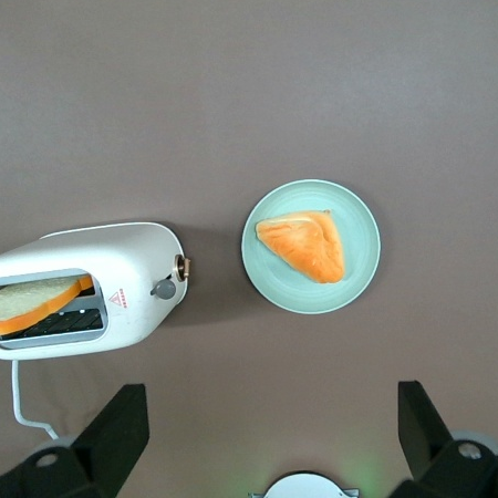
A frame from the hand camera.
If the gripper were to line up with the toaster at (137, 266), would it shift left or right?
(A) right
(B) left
(B)
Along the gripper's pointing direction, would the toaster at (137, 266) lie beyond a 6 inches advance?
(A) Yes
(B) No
(A)
